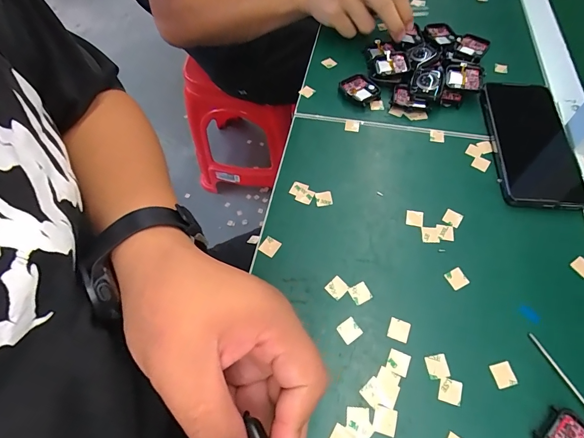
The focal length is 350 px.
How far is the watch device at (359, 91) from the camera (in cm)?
42.3
